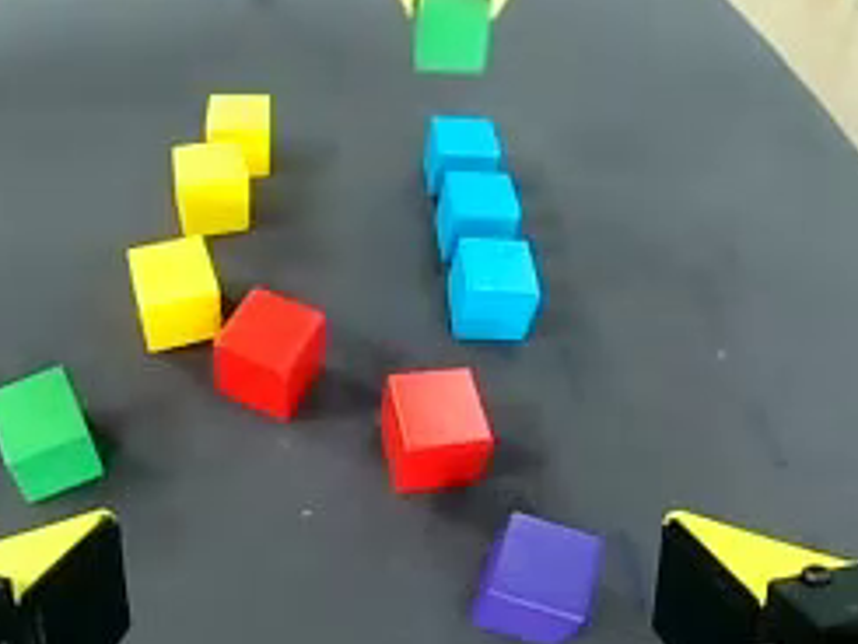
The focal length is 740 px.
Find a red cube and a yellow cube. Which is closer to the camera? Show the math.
Red cube: at (439, 439), depth ~ 23.2 cm
Yellow cube: at (173, 274), depth ~ 26.5 cm
Comparison: 23.2 < 26.5
Answer: red cube
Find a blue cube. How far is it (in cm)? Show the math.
Pixel: (492, 271)
Edges: (493, 239), (493, 341)
Size in the image = 341 - 239 = 102 px
Physical size ~ 4.1 cm
Depth = focal length * physical size / size in the image = 740 * 4.1 / 102 = 29.7 cm
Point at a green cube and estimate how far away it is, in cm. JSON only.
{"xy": [40, 432], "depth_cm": 20.7}
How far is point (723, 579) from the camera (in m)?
0.087
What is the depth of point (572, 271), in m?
0.342
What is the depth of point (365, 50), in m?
0.465
